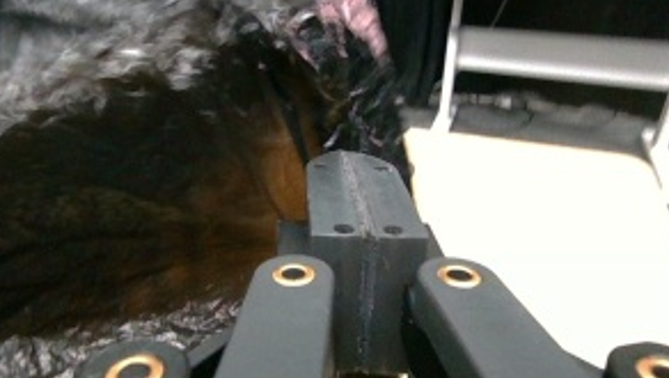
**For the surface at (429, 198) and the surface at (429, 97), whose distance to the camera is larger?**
surface at (429, 97)

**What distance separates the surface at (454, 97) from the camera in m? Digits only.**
2.07

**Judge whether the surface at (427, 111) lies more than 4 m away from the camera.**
no

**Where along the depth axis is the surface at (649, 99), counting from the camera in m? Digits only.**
1.87

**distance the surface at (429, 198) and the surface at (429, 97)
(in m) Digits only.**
1.68

